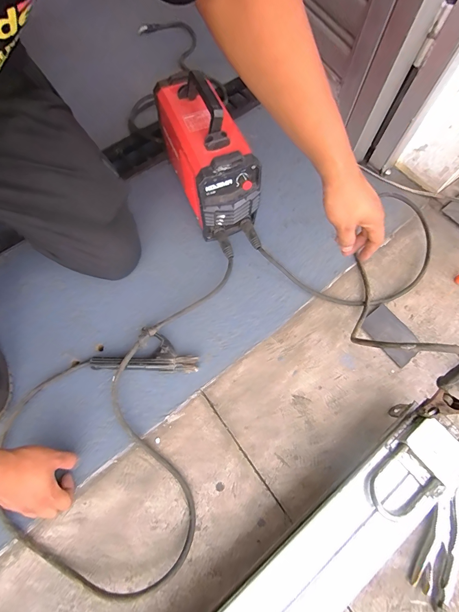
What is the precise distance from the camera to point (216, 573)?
445mm

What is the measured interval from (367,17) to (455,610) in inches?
39.38

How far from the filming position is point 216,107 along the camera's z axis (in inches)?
19.05

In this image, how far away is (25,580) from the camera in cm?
43.9

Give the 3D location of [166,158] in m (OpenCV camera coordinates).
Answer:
(-0.160, -0.374, 0.740)

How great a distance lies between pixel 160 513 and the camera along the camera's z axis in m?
0.473

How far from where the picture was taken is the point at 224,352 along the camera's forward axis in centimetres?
57.3

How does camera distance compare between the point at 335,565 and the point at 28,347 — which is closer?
the point at 335,565

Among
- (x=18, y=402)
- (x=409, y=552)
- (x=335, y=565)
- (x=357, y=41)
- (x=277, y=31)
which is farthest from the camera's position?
(x=357, y=41)

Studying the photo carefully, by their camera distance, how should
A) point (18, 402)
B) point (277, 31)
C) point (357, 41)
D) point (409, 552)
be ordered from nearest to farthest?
point (277, 31) → point (409, 552) → point (18, 402) → point (357, 41)

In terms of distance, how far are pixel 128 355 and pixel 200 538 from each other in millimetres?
317

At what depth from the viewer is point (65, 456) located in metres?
0.462

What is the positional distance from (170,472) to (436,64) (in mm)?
863

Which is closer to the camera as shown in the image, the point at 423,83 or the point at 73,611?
the point at 73,611

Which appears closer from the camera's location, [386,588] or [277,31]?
[277,31]

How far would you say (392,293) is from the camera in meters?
0.618

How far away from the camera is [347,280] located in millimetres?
626

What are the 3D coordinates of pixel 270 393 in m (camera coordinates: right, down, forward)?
(0.077, 0.162, 0.543)

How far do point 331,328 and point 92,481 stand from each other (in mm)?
511

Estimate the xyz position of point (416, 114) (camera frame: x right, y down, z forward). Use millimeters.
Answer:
(388, -397, 607)

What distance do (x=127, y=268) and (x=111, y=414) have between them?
27.4 centimetres

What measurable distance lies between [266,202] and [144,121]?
1.322 feet

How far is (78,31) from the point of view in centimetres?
91.0
